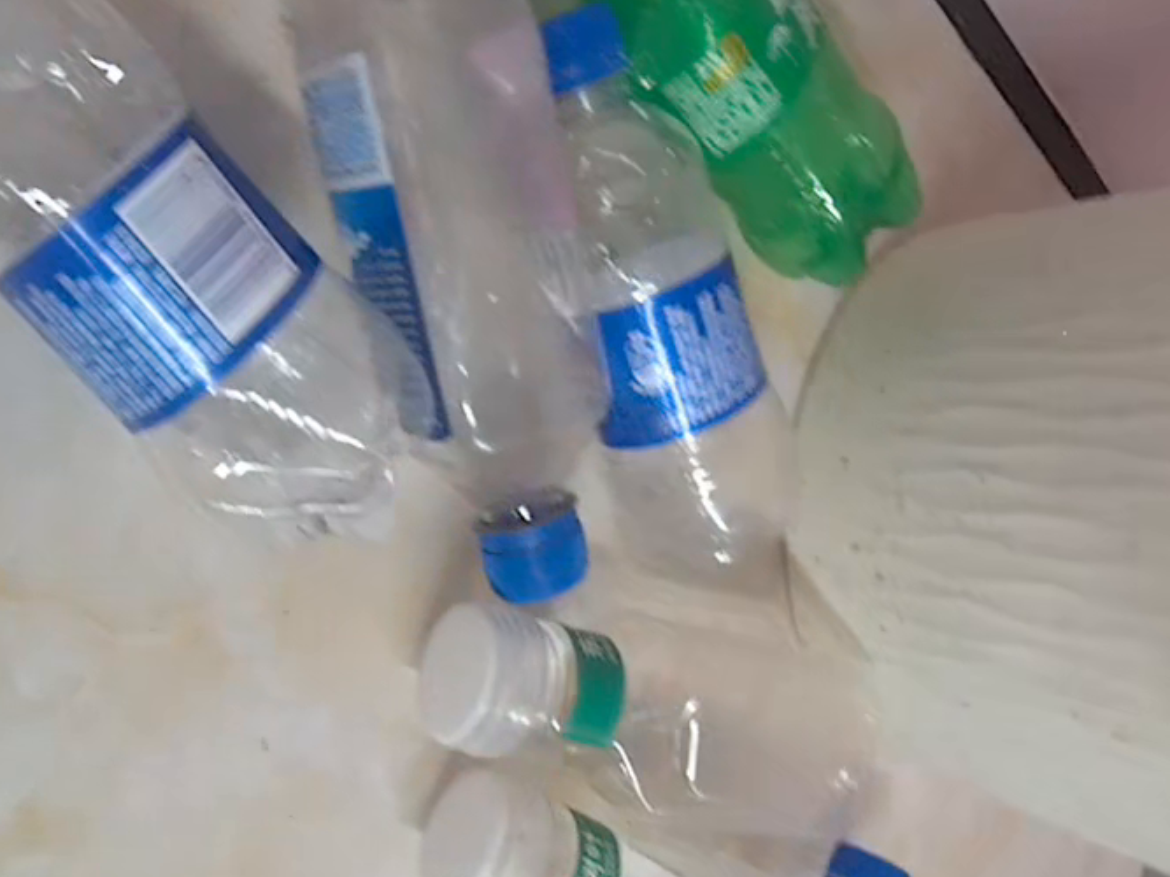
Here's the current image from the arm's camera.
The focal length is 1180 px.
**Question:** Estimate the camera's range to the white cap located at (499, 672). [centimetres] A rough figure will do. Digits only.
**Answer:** 33

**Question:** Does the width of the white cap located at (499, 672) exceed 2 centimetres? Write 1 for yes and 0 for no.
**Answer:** 1

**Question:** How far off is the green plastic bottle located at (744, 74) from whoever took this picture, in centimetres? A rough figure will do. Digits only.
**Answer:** 34

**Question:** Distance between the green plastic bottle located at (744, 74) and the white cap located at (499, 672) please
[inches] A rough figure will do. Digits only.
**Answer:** 7

